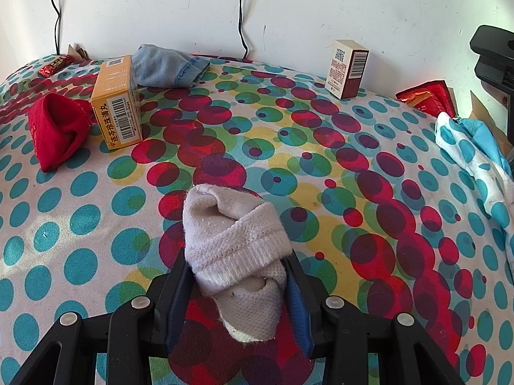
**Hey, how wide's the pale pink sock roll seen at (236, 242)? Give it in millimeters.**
42 millimeters.

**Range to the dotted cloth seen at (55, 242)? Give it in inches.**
5.1 inches.

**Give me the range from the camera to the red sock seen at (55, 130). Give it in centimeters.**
14.2 centimeters.

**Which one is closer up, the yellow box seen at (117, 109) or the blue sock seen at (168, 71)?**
The yellow box.

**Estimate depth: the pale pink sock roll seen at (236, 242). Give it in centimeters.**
9.7 centimeters.

